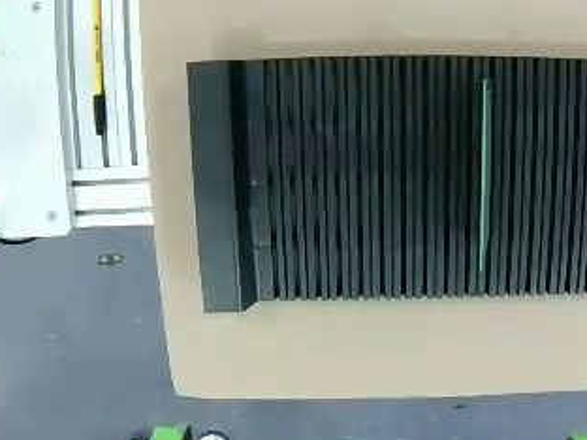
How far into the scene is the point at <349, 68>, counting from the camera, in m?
That's 0.46 metres.

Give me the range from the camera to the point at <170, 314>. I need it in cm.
I'd say 54 centimetres.

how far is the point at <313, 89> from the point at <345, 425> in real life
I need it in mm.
Estimated: 1209 millimetres.

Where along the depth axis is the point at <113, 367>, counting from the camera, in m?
Maybe 1.55 metres.

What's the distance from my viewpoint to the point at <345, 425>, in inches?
Its depth is about 60 inches.

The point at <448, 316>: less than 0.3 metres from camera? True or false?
false

